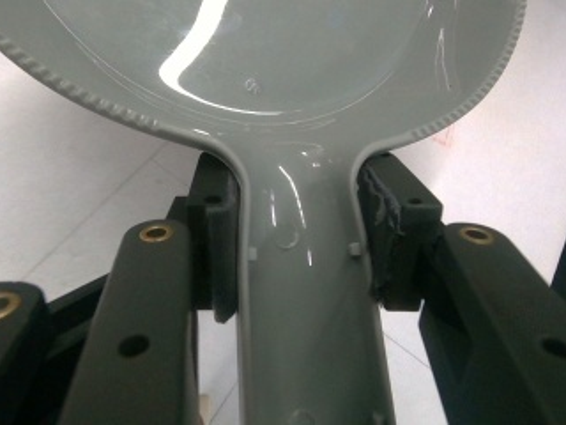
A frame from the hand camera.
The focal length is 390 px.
farther-by the spot at pixel 71,254 vs the spot at pixel 73,342 (cm):
9.2
farther-by the spot at pixel 460,162 vs the spot at pixel 299,128 (cm):
10.8
farther-by the spot at pixel 149,177 vs the spot at pixel 324,101 (cm):
5.4
the spot at pixel 20,123 depth (from camera) (cm):
17.2
Euclidean distance the spot at pixel 299,128 to the spot at pixel 73,342 (cm):
7.8
